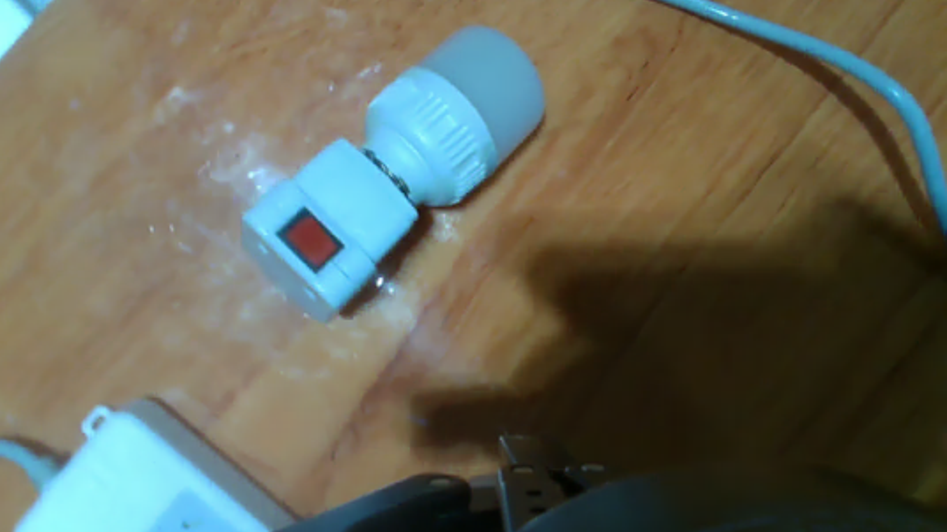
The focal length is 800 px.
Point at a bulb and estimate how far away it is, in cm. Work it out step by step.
Position in the image: (454, 114)
Opposite edges: (272, 279), (523, 53)
Size in pixels = sqrt((523 - 272)^2 + (279 - 53)^2) = 338 px
True size ≈ 12.0 cm
Depth = focal length * true size / size in pixels = 800 * 12.0 / 338 = 28.4 cm
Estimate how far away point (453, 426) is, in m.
0.333
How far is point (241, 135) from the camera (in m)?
0.331
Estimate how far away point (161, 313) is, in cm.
33.4
